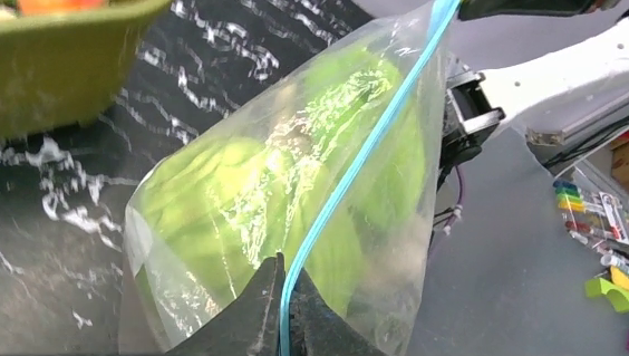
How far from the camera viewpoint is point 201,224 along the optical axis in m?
0.159

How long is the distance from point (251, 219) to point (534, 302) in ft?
1.969

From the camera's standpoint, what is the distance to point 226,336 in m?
0.084

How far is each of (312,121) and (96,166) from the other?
0.310 metres

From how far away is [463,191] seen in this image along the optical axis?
670 millimetres

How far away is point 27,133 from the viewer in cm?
38.1

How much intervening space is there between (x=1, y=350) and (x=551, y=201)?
2.475 ft

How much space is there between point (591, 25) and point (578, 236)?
309mm

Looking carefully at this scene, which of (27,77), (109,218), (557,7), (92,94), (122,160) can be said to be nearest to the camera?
(557,7)

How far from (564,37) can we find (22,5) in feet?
2.277

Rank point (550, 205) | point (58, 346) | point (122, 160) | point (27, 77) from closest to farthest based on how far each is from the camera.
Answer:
point (27, 77), point (58, 346), point (122, 160), point (550, 205)

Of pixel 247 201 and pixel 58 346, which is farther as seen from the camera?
pixel 58 346

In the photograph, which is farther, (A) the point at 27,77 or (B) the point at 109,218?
(B) the point at 109,218

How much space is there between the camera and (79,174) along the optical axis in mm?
413

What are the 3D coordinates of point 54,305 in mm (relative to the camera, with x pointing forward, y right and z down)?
(355, -201, 98)

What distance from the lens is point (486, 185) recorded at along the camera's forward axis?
2.323 ft

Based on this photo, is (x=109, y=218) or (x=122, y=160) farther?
(x=122, y=160)

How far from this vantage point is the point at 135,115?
1.537 feet

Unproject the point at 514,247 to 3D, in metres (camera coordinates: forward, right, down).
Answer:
(0.677, 0.277, 0.097)

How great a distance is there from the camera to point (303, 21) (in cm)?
66.7

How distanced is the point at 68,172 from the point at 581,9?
0.394 meters

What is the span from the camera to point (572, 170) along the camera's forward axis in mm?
842

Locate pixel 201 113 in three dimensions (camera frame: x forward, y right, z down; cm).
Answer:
(51.0, -12.0, -6.8)
